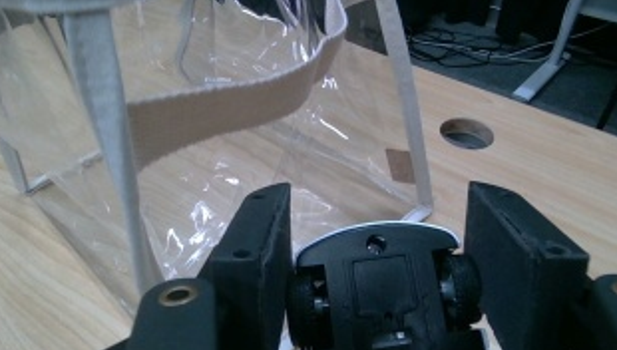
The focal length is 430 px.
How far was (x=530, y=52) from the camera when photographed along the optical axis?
1785 millimetres

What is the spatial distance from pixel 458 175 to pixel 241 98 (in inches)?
9.45

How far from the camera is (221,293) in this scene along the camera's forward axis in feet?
0.23

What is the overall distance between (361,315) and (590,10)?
1.86m

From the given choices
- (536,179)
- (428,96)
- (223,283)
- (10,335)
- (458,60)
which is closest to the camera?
(223,283)

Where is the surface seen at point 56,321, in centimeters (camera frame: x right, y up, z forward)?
(-14.6, -8.6, 26.2)

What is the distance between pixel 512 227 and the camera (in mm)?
77

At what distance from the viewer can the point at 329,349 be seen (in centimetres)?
8.7

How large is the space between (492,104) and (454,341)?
1.275 feet

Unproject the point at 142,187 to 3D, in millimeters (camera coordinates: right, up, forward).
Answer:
(-127, -10, 343)

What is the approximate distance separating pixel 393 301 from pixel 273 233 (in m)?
0.03

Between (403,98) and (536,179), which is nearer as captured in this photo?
(403,98)

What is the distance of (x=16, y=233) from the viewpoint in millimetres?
315

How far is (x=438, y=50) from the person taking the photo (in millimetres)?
1832

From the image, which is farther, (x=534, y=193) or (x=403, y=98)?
(x=534, y=193)

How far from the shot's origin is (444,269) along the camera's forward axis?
9.1 cm

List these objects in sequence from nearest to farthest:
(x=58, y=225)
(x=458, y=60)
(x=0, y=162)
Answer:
(x=58, y=225), (x=0, y=162), (x=458, y=60)

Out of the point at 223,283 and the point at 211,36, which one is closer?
the point at 223,283

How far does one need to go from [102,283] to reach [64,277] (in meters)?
0.03

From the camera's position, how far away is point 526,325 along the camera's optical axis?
0.07 metres

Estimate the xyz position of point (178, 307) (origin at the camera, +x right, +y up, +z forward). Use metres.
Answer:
(-0.019, -0.019, 0.064)

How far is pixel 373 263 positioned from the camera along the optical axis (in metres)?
0.09
